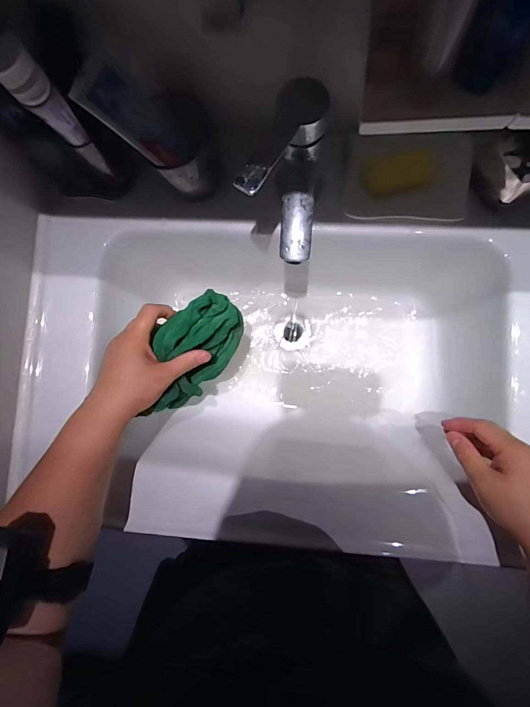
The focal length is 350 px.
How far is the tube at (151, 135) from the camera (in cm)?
35.7
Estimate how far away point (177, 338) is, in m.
0.367
